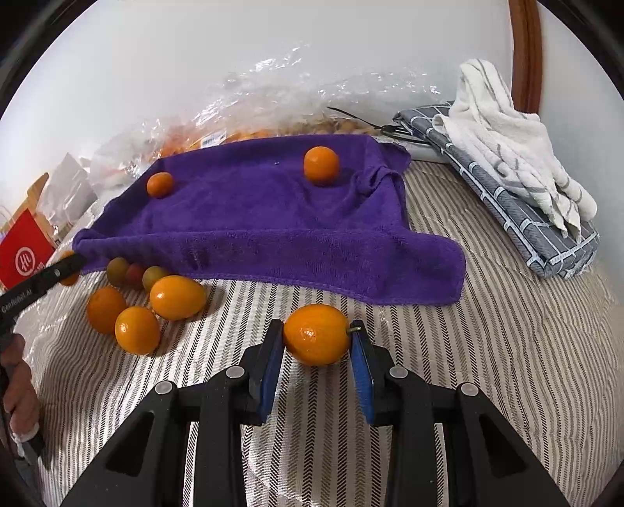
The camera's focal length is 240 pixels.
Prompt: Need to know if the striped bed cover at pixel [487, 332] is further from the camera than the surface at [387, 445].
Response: Yes

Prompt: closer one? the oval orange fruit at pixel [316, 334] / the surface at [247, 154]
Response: The oval orange fruit at pixel [316, 334]

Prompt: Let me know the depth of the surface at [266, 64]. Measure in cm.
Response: 29.7 cm

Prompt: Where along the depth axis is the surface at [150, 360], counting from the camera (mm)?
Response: 126 mm

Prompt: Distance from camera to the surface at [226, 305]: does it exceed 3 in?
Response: Yes

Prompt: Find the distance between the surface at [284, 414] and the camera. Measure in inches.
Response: 4.2 in

